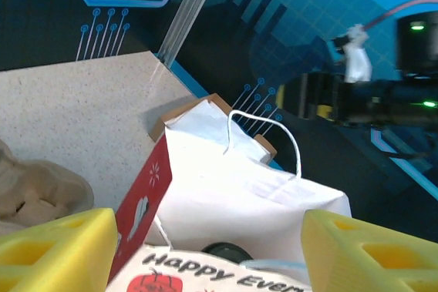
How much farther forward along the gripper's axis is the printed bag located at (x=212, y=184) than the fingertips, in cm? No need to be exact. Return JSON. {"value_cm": 18}
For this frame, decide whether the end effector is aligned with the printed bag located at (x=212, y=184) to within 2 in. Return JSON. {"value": false}
